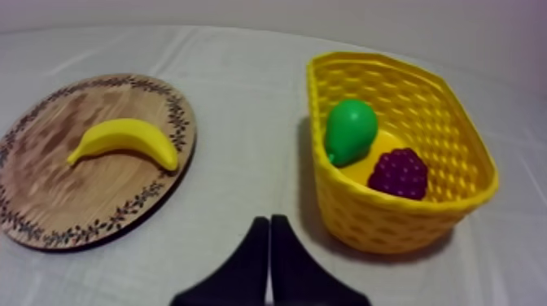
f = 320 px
- camera range to the spot at <483, 106> (cm): 50.9
- the spot at <323, 14> depth value (cm): 56.9
- dist the spot at <240, 68> to the spot at <124, 71> (cm): 19.5
